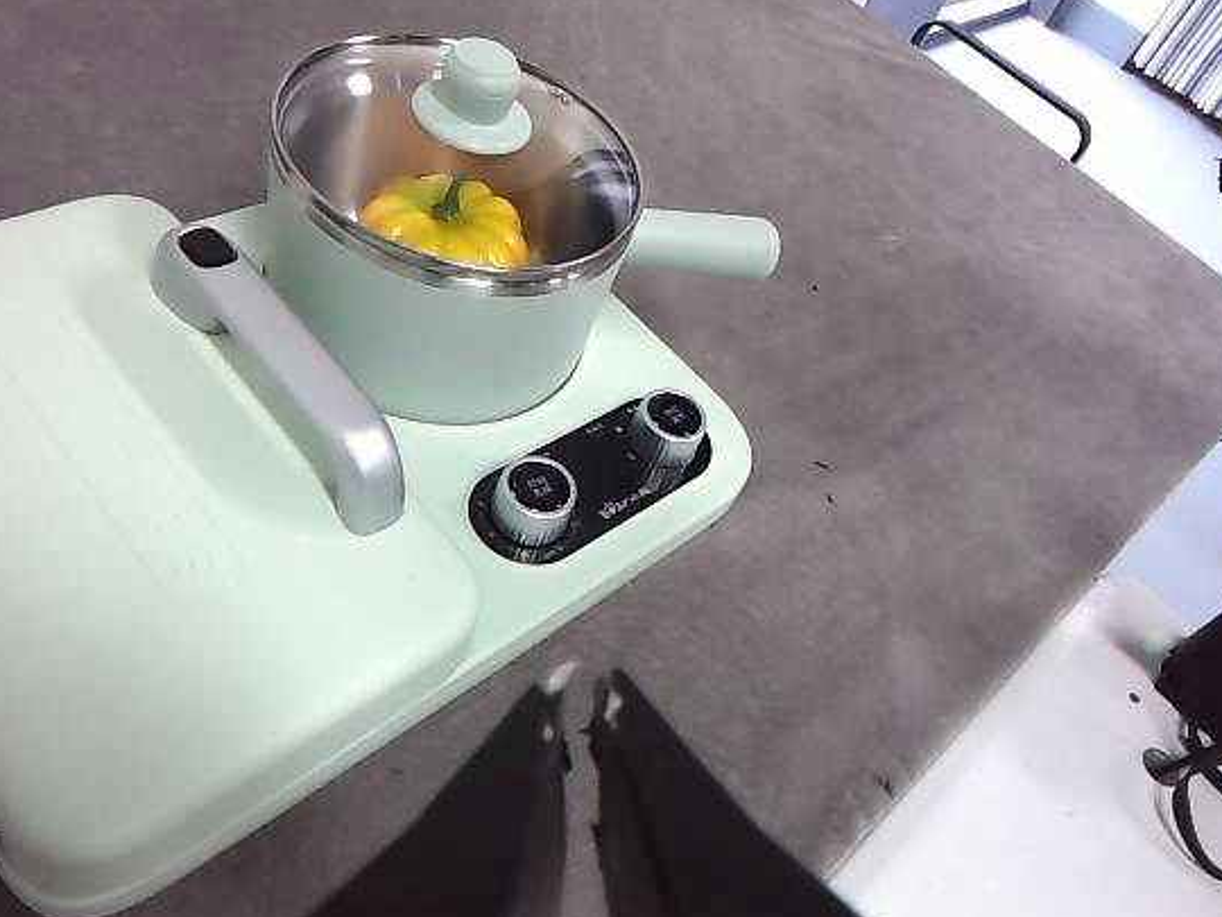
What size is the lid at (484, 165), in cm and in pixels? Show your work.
True size ≈ 15.7 cm
Edge pixels: (274, 165), (637, 165)
Apparent size = 637 - 274 = 363 px
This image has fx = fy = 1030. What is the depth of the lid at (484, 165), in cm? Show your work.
Depth = focal length · true size / apparent size = 1030 · 15.7 / 363 = 44.5 cm
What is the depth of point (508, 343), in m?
0.423
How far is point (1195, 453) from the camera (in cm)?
69.5
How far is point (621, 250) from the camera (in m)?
0.427
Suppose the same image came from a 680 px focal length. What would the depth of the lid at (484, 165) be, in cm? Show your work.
Depth = focal length · true size / apparent size = 680 · 15.7 / 363 = 29.4 cm
